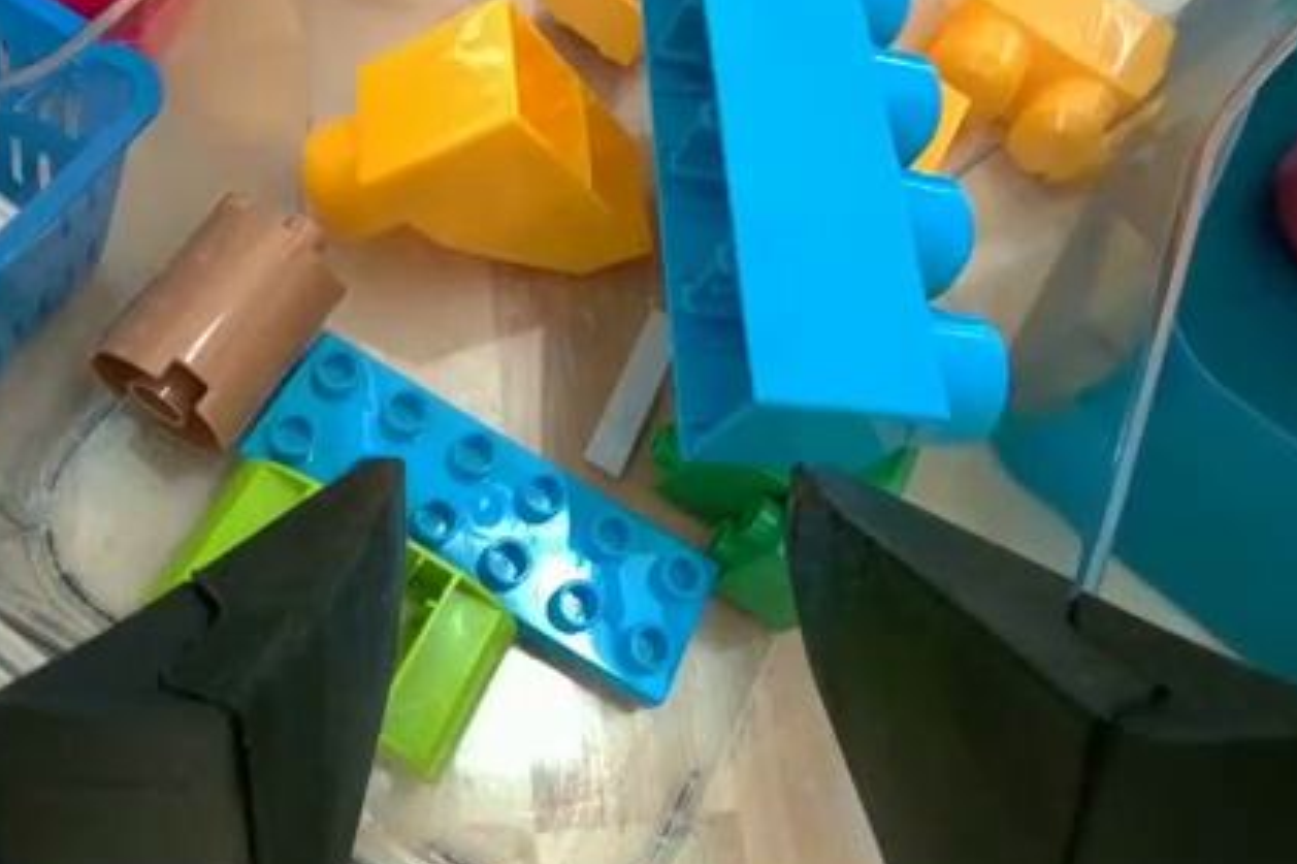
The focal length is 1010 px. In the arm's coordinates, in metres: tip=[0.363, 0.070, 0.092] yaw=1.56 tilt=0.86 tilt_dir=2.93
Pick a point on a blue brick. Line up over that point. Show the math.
Blue brick: pixel (605, 586)
Where the gripper would land: (460, 642)
Gap right in the image: about 0.031 m
Gap up in the image: about 0.014 m
Image right, in the arm's axes = (cos(yaw), sin(yaw)) = (cos(1.56), sin(1.56)) = (0.011, 1.000)
Image up, in the arm's axes = (-sin(yaw), cos(yaw)) = (-1.000, 0.011)
Move = gap right * image right + gap up * image up = 0.031 * (0.011, 1.000) + 0.014 * (-1.000, 0.011) = (-0.014, 0.031) m
New position = tip + move = (0.363, 0.070) + (-0.014, 0.031) = (0.349, 0.101) m
Distance to move = sqrt((-0.014)^2 + 0.031^2) = 0.034 m
Lined up already (within 0.02 m)? 0.034 >= 0.02, so no
